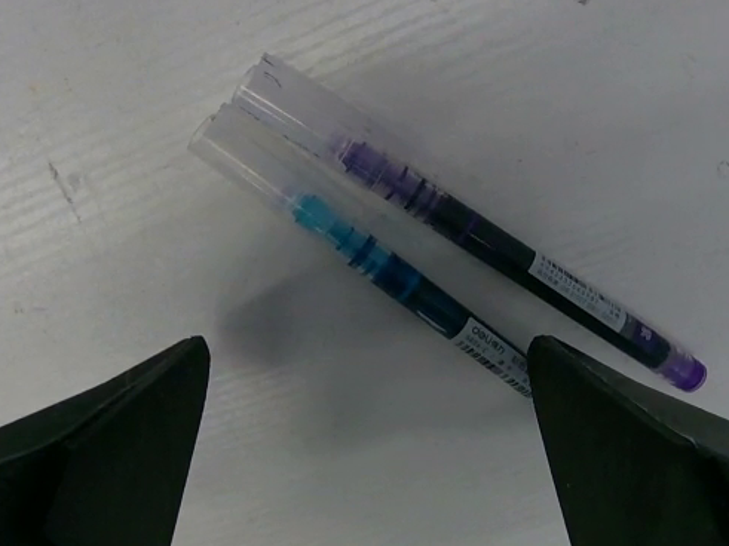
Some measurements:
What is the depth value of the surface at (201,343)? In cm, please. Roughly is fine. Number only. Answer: 14
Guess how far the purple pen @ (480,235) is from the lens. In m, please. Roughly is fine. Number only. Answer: 0.15
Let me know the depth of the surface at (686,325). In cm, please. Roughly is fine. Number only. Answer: 16
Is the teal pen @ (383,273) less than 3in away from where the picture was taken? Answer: No
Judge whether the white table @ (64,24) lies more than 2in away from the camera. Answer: Yes
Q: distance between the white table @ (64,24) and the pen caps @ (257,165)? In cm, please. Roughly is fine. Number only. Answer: 6
